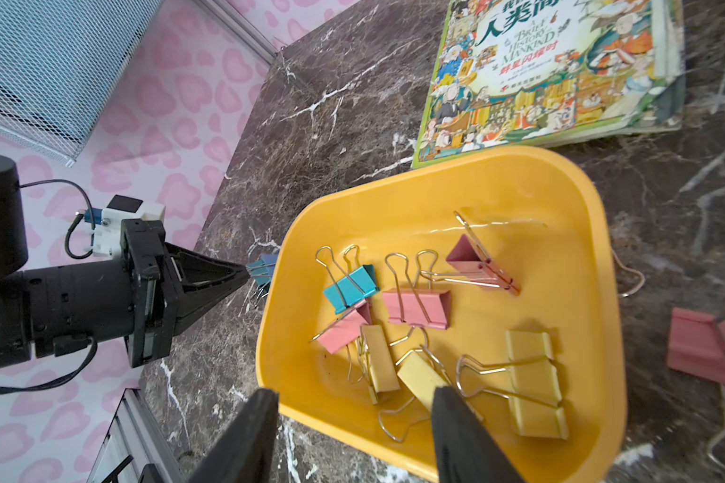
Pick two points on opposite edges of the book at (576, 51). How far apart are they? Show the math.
Actual size ≈ 20.2 cm
Edges: (438, 55), (682, 49)
Size in the image = √((682 − 438)² + (55 − 49)²) = 244 px
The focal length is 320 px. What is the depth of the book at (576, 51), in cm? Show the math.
Distance from the camera = focal length × actual size ÷ size in the image = 320 × 20.2 ÷ 244 = 26.5 cm
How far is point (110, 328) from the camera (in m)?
0.22
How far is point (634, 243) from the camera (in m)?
0.18
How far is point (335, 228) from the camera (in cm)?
31.2
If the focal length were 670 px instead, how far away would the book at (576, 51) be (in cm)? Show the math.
Distance from the camera = focal length × actual size ÷ size in the image = 670 × 20.2 ÷ 244 = 55.5 cm
